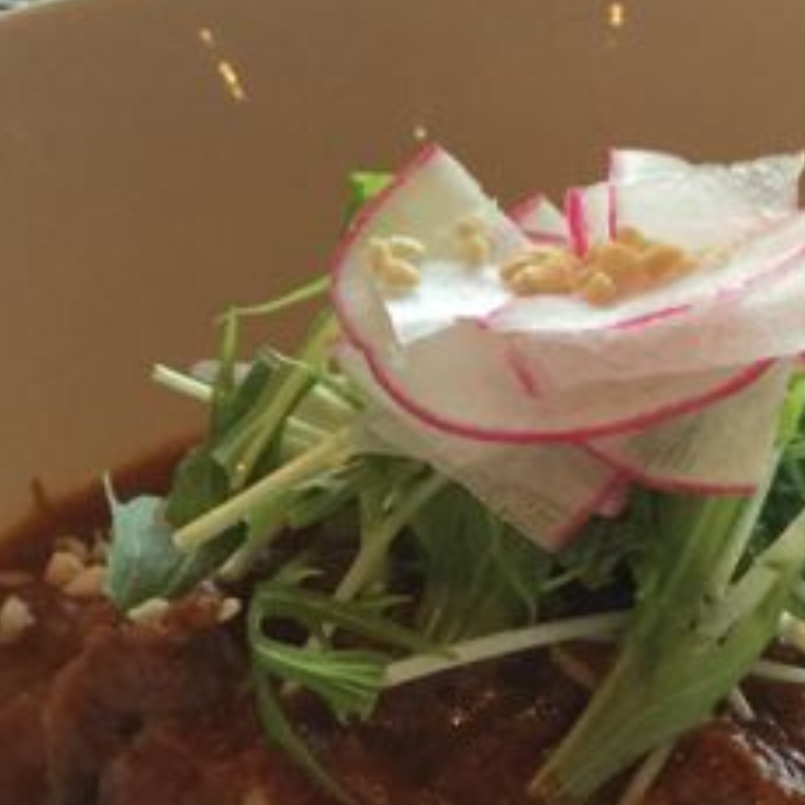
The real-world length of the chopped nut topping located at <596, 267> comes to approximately 19 mm.
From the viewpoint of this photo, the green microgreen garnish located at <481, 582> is 336 mm away.
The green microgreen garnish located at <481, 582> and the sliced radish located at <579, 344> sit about 28 mm from each other.
